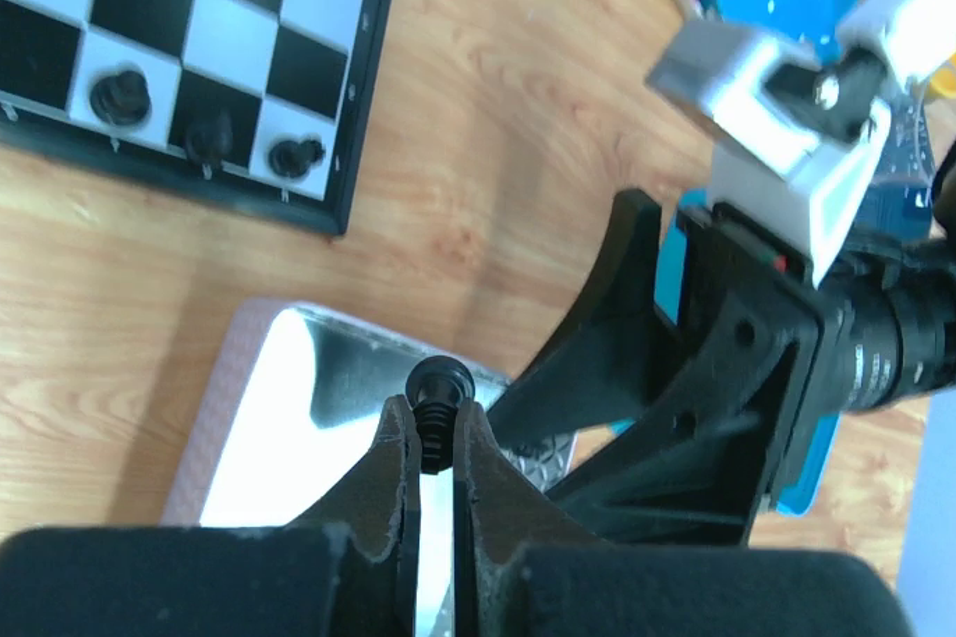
Horizontal centring requires the black pawn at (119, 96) to move toward the right.
The translation of the black pawn at (119, 96) that puts it where the board at (250, 68) is, in camera coordinates, is 4 centimeters to the right, 2 centimeters up and 3 centimeters forward.
